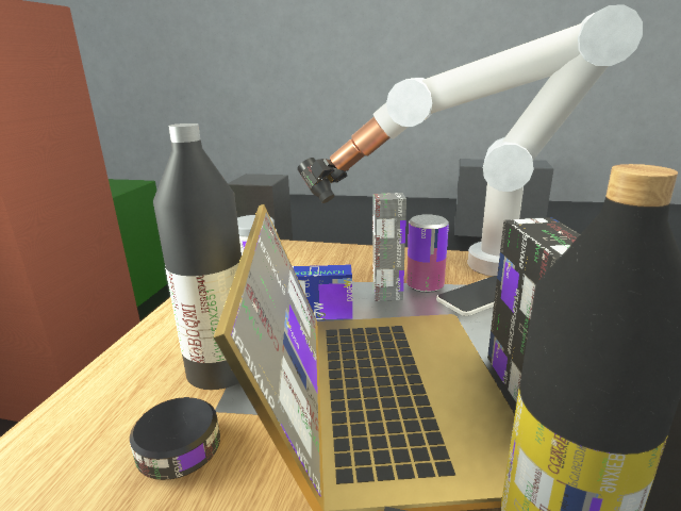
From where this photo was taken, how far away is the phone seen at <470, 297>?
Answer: Roughly 75.0 cm from the viewpoint.
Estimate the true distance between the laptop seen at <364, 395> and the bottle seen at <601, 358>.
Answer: About 32.1 cm.
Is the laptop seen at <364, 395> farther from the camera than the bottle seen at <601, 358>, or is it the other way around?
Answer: The laptop.
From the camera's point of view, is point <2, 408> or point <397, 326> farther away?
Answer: My answer is point <2, 408>.
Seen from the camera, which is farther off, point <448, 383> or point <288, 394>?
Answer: Point <448, 383> is more distant.
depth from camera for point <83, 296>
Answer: About 153.8 cm.
